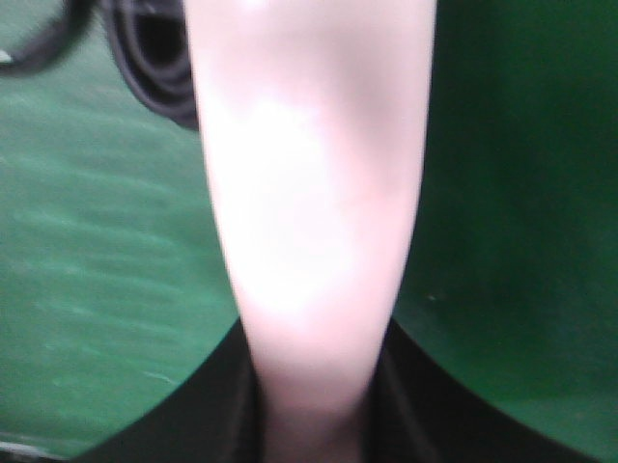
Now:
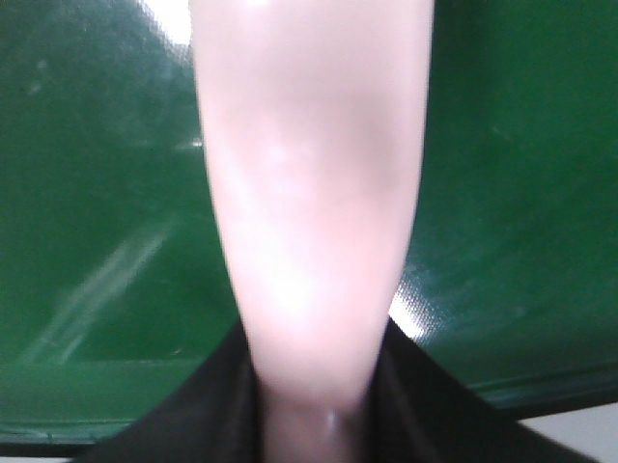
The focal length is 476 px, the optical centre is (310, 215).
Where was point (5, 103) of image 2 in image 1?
[490, 216]
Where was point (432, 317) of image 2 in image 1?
out of view
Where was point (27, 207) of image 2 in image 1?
[478, 297]
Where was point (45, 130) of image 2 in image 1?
[520, 237]
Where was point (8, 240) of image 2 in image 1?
[450, 323]
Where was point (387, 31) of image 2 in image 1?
out of view
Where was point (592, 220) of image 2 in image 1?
out of view
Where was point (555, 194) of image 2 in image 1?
out of view
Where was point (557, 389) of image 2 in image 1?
out of view
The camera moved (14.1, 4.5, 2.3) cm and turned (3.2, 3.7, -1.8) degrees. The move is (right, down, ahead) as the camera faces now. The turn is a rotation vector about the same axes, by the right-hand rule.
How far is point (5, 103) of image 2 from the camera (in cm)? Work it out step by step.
In image 1: (490, 216)
Lens distortion: small
Corrected for the turn = (490, 216) rotated by (-3.2, -3.7, 1.8) degrees = (455, 247)
Parallax in x = 455 − 5 = 450 px
Pixels from centre = 455 − 310 = 145 px
Depth = (focal length × move right − pixels from centre × move ahead) ÷ parallax = (476 × 14.1 − 145 × 2.3) ÷ 450 = (6711.6 − 333.5) ÷ 450 = 6378.1 ÷ 450 = 14.2 cm
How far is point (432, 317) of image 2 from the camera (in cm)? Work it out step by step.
In image 1: out of view, so can't triangulate
Depth ≈ 16.9 cm
